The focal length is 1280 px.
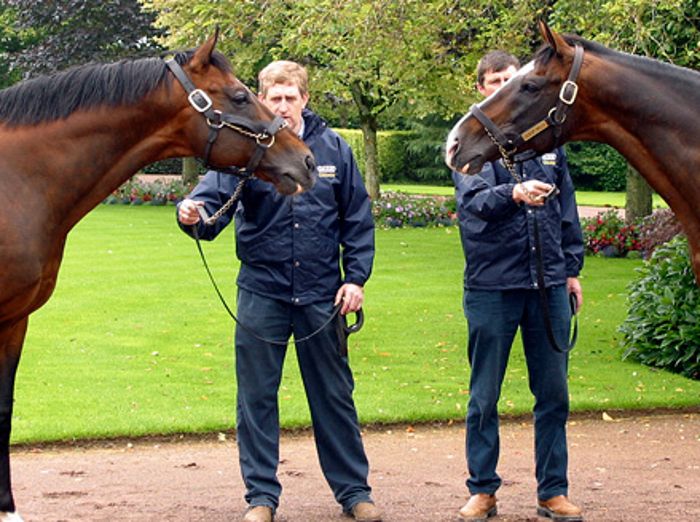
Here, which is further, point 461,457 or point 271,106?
point 461,457

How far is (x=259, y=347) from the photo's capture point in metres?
6.17

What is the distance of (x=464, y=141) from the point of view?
570 centimetres

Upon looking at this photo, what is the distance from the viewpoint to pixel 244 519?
20.5 feet

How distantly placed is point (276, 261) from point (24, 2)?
30270mm

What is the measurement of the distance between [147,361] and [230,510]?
473 centimetres

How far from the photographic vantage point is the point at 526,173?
620cm

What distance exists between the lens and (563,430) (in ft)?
20.1

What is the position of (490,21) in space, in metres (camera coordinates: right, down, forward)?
(1.18, -2.00, 10.64)

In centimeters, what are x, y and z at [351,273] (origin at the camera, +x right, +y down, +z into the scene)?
(1, 6, 612)

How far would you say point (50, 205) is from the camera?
5.75 m

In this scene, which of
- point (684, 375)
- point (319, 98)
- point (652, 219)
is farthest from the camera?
point (319, 98)

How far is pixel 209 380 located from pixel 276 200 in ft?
14.6

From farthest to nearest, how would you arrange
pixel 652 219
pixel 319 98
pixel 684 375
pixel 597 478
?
1. pixel 319 98
2. pixel 652 219
3. pixel 684 375
4. pixel 597 478

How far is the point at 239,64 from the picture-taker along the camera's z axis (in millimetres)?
28515

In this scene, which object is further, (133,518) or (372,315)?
(372,315)

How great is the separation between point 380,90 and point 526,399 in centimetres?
1836

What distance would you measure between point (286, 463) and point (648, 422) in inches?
109

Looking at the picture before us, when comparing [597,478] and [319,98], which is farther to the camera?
[319,98]

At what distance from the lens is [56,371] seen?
10537 millimetres

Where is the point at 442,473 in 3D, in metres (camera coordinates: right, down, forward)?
(0.53, 1.21, 7.47)

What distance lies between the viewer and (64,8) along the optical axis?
3389 cm

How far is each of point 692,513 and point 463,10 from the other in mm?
4924
